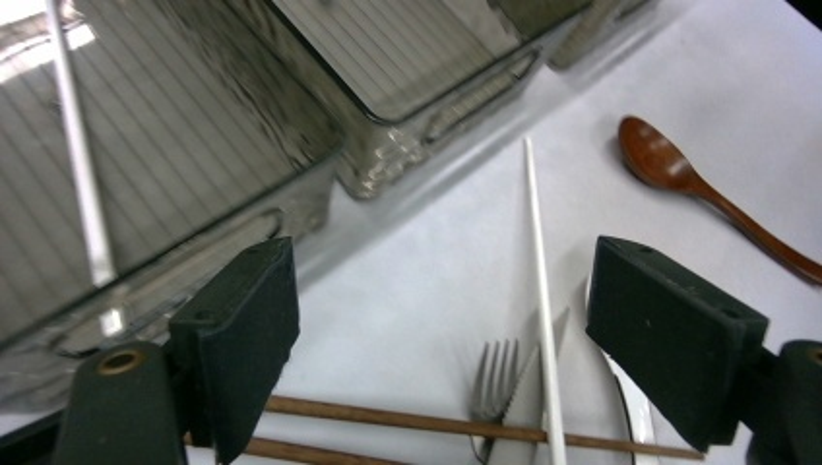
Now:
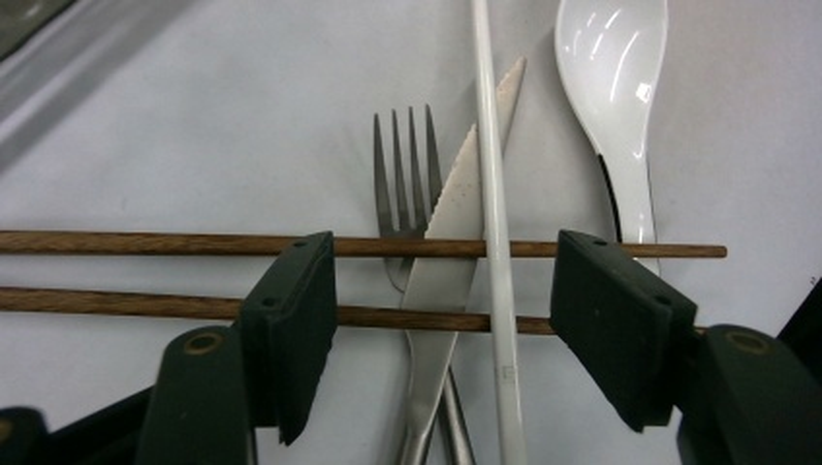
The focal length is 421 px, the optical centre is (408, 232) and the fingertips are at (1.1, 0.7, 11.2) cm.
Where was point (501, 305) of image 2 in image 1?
out of view
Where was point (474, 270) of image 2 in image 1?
[536, 451]
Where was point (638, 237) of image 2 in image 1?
[644, 437]
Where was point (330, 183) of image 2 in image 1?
[439, 376]
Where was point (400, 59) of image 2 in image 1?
[487, 294]
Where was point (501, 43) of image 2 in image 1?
[552, 288]
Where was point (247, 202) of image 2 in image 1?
[385, 384]
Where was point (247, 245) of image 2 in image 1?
[392, 419]
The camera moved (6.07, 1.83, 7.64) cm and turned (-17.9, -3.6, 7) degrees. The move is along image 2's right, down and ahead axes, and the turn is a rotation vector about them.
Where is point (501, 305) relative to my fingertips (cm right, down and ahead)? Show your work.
Match in image 1: out of view, so can't triangulate
Estimated depth ~ 13.6 cm
Right of the camera = (x - centre x) * depth / focal length = (501 - 408) * 13.6 / 421 = 3.0 cm
Down from the camera = (y - centre y) * depth / focal length = (305 - 232) * 13.6 / 421 = 2.4 cm
Offset = (right, down, depth) - fingertips = (3.0, 2.4, 13.6) - (1.1, 0.7, 11.2) = (1.9, 1.7, 2.4) cm
Would the fingertips close on that exact spot? no
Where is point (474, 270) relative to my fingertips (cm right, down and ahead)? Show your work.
Match in image 1: (536, 451)
Lens distortion: small
Corrected for the turn = (536, 451) rotated by (17.9, 3.6, -7) degrees = (568, 289)
Disparity in x = 568 - 474 = 94 px
Pixels from centre = 568 - 408 = 160 px
Depth = (focal length * move right - pixels from centre * move ahead) / disparity = (421 * 6.07 - 160 * 7.64) / 94 = (2555.47 - 1222.4) / 94 = 1333.07 / 94 = 14.2 cm
Right of the camera = (x - centre x) * depth / focal length = (474 - 408) * 14.2 / 421 = 2.2 cm
Down from the camera = (y - centre y) * depth / focal length = (270 - 232) * 14.2 / 421 = 1.3 cm
Offset = (right, down, depth) - fingertips = (2.2, 1.3, 14.2) - (1.1, 0.7, 11.2) = (1.1, 0.6, 3.0) cm
Would the fingertips close on that exact spot? no
